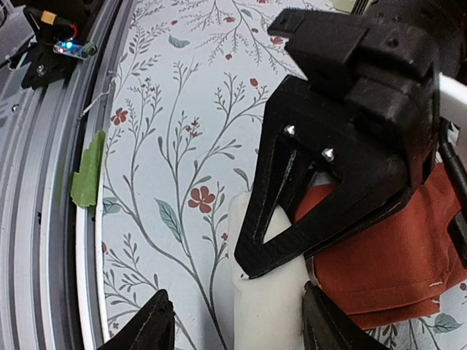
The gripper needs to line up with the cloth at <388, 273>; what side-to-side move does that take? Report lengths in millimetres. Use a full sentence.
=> The left/right displacement of the cloth at <388, 273> relative to the tool tip is 84mm to the right.
